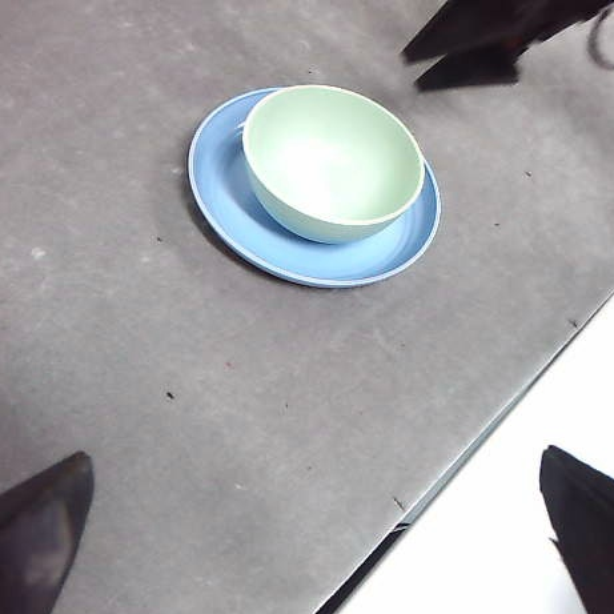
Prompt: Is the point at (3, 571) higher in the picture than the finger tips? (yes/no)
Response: no

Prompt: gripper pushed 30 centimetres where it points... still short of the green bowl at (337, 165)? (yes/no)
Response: yes

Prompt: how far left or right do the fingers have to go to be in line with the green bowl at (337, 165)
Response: right: 1.4 centimetres

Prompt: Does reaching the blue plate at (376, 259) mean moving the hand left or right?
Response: right

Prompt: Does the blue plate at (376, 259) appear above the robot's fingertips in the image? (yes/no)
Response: yes

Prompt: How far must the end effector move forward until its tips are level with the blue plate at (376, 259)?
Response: 34.6 centimetres

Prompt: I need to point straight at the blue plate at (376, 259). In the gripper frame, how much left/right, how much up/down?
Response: right: 4.3 centimetres; down: 4.7 centimetres

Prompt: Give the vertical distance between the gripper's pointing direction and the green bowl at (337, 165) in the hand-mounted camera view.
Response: up: 1.6 centimetres

